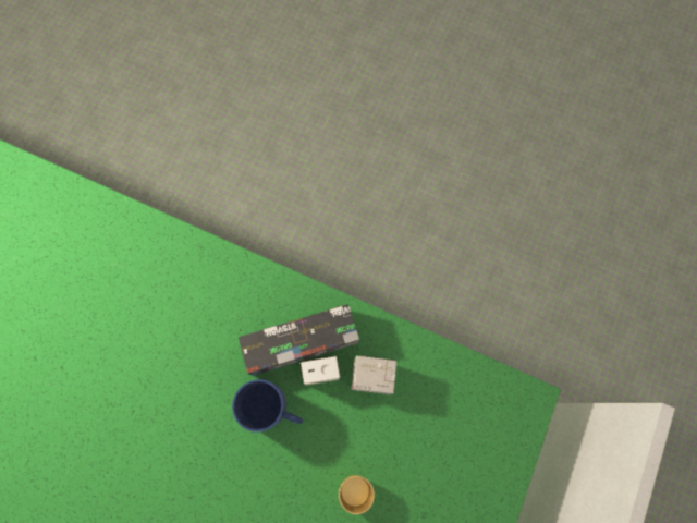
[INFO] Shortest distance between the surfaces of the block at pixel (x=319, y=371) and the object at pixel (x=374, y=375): 25 mm
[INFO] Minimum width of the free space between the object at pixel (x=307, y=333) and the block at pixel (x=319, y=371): 10 mm
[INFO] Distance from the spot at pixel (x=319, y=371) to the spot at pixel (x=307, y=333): 70 mm
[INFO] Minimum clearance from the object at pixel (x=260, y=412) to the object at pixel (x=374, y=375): 100 mm
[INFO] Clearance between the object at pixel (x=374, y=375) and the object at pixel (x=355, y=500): 142 mm
